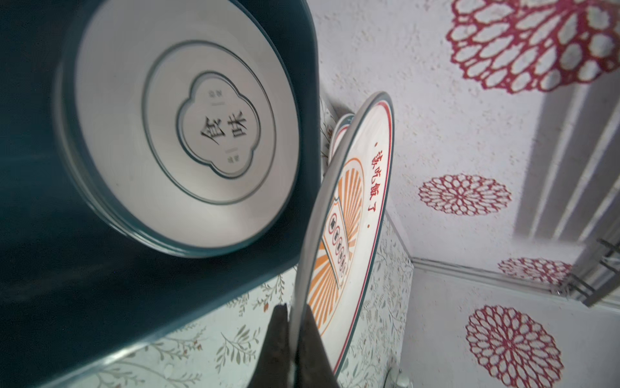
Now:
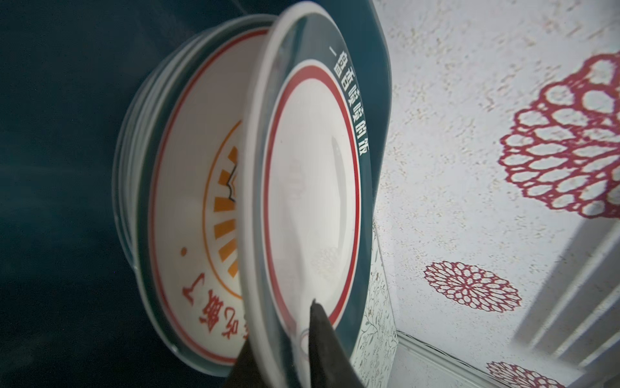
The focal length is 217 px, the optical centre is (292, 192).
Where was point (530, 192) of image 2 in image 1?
[488, 83]
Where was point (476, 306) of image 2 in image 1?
[473, 212]
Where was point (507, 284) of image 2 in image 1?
[494, 183]
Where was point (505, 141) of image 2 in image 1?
[450, 37]
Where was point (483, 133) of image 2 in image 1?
[428, 35]
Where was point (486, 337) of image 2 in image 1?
[490, 239]
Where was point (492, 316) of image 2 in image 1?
[490, 218]
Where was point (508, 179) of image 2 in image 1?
[465, 76]
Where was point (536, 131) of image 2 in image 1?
[476, 16]
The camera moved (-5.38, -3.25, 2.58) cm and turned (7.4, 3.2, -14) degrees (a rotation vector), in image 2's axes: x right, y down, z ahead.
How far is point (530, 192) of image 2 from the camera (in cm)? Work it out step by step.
Match in image 1: (488, 83)
Lens distortion: small, but non-square pixels can throw off triangulation
Depth ≈ 29.8 cm
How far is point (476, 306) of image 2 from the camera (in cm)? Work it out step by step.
Match in image 1: (473, 212)
Lens distortion: small, but non-square pixels can throw off triangulation
Depth ≈ 51.8 cm
